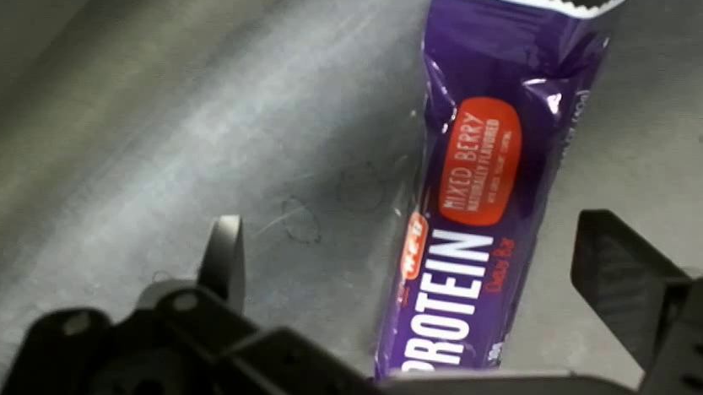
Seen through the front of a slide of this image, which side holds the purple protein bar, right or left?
right
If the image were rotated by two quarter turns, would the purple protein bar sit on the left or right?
left
